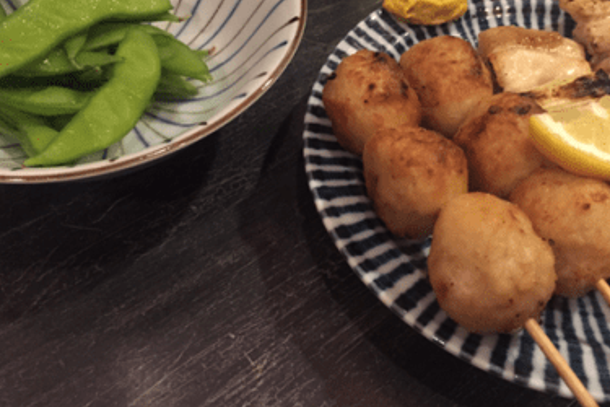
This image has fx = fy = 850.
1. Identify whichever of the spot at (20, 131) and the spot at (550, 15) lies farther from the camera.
As for the spot at (20, 131) and the spot at (550, 15), the farther away is the spot at (550, 15).
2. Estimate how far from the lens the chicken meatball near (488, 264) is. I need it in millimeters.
The chicken meatball near (488, 264) has a depth from the camera of 223 millimeters.
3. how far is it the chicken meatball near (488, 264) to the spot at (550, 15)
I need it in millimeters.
The 3D distance between the chicken meatball near (488, 264) and the spot at (550, 15) comes to 141 millimeters.
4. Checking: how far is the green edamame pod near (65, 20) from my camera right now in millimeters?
The range from the camera to the green edamame pod near (65, 20) is 255 millimeters.
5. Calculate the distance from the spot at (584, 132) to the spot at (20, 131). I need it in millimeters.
Going straight from the spot at (584, 132) to the spot at (20, 131) covers 165 millimeters.
